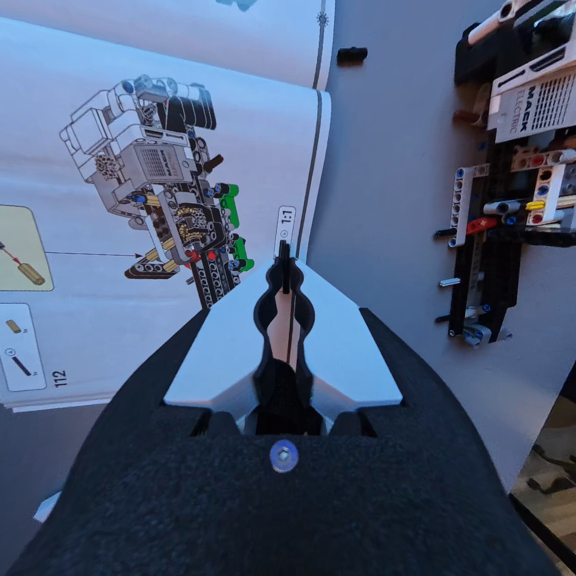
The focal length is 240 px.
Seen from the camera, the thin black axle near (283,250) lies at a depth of 148mm.
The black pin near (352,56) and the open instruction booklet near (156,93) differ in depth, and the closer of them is the open instruction booklet.
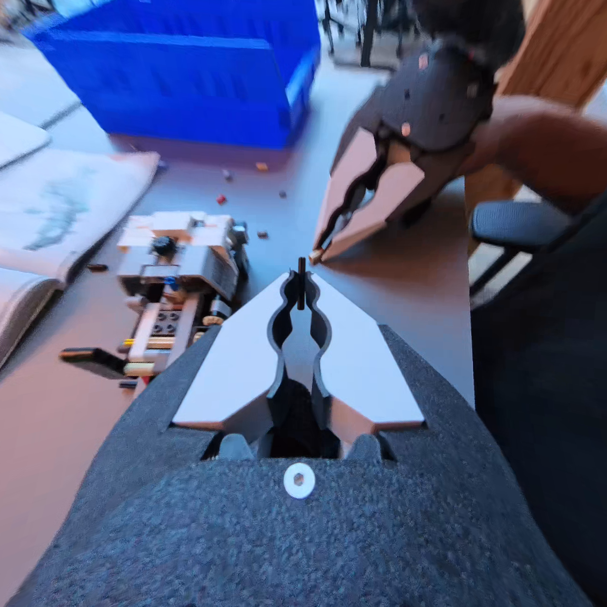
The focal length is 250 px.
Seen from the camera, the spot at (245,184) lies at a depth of 300mm.
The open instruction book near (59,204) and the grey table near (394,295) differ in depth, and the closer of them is the grey table.
